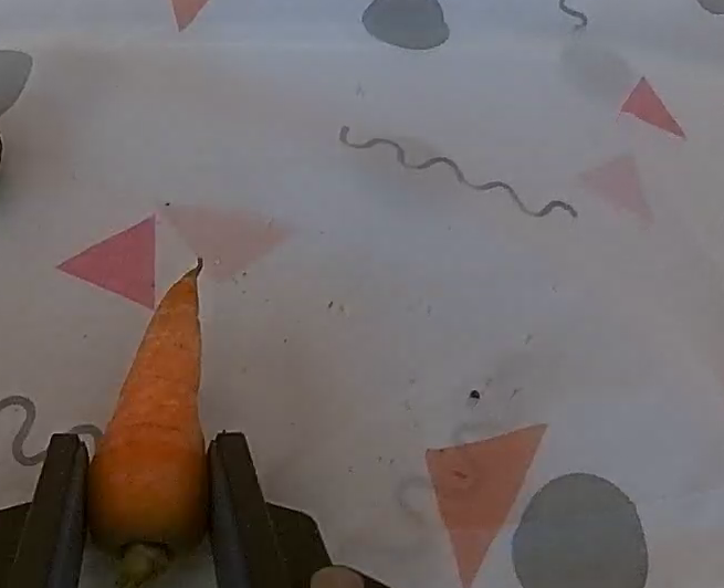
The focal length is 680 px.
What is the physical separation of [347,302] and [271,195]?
3.7 centimetres

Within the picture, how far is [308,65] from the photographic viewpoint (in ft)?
0.667

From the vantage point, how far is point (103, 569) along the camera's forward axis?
108 mm

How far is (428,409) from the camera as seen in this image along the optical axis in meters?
0.138

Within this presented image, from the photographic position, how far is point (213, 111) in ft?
0.611

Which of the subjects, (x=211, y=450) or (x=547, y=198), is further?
(x=547, y=198)

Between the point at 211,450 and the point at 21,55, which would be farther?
the point at 21,55

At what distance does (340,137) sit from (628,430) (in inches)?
4.23

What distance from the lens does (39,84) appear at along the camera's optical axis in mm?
183

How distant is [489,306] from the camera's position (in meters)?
0.157

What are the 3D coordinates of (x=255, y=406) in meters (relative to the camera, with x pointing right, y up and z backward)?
(-0.021, -0.022, -0.133)

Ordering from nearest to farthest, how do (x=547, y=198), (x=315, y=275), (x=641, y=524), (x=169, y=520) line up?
(x=169, y=520)
(x=641, y=524)
(x=315, y=275)
(x=547, y=198)

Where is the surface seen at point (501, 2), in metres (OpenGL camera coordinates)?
(0.055, 0.100, -0.224)

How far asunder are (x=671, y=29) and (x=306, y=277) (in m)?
0.188

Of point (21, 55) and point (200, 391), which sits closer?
point (200, 391)

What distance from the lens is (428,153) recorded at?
0.611ft

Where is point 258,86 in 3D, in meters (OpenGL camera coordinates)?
(-0.029, 0.062, -0.195)

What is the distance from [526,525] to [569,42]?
175mm

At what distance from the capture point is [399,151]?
0.607 ft

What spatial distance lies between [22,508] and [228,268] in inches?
3.02

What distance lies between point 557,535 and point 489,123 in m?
0.121

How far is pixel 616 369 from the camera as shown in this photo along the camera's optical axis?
151 mm

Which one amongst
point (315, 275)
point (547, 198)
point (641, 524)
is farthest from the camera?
point (547, 198)
